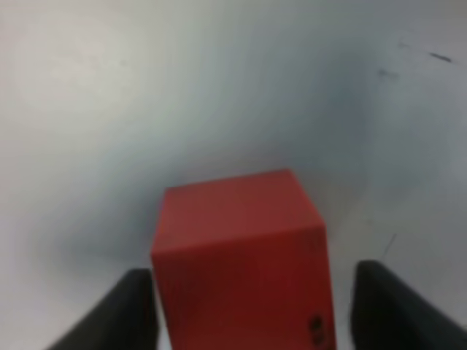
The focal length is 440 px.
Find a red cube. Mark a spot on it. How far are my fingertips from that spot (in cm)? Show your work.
Where the fingertips would meet: pixel (244, 286), depth ≈ 12.0 cm
Red cube: pixel (241, 251), depth ≈ 9.9 cm
Ahead = object depth − fingertip depth = 9.9 − 12.0 = -2.1 cm
Right of the fingertips ≈ -0.1 cm
Down from the fingertips ≈ -1.3 cm
Straight-line distance = √(ahead² + right² + down²) = √((-2.1)² + (-0.1)² + (-1.3)²) = 2.5 cm
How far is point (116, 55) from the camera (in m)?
0.120
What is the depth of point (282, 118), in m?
0.130
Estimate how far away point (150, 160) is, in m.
0.130
